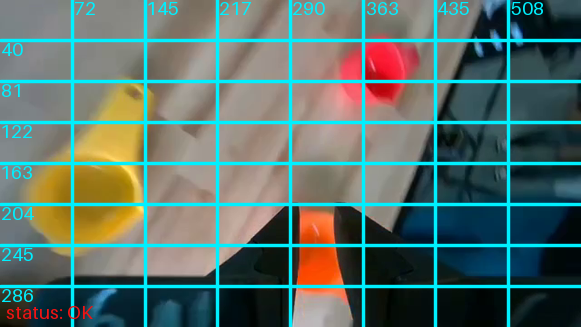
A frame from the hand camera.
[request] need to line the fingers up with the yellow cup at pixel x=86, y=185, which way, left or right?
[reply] Left.
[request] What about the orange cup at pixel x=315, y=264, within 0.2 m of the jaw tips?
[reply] No.
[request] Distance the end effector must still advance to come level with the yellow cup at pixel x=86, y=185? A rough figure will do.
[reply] Around 0.13 m.
